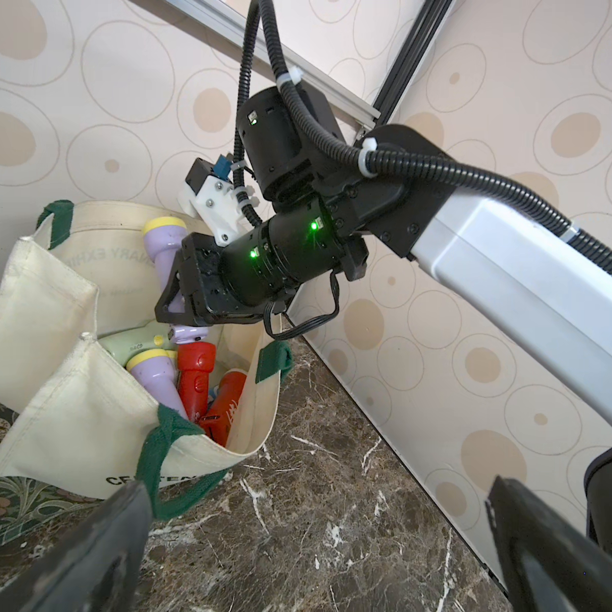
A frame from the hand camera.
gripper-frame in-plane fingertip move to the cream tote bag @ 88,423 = Left by 16.3 cm / down by 9.1 cm
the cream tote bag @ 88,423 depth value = 24.2 cm
